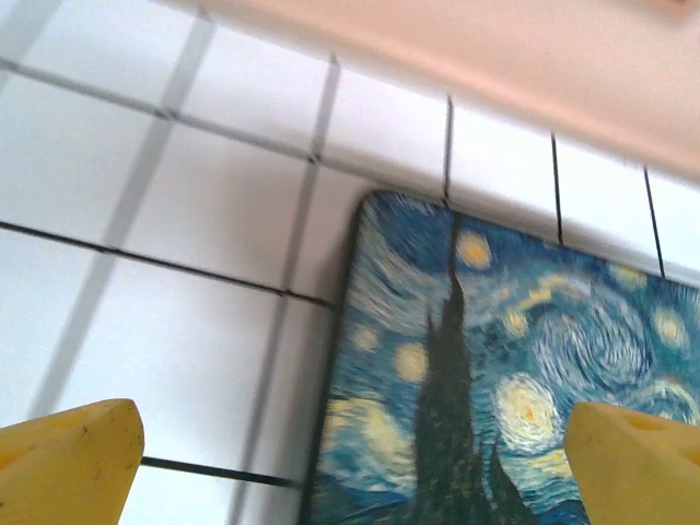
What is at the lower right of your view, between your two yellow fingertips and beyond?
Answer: It is a flat item with rounded corners, printed with a swirling, starry night sky painting.
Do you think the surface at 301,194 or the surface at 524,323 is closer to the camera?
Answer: the surface at 524,323
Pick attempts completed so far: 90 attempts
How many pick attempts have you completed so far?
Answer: 90 attempts
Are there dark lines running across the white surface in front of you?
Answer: Yes, there are.
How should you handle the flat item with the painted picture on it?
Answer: Grip it gently by its edges so the printed picture doesn't get scratched.
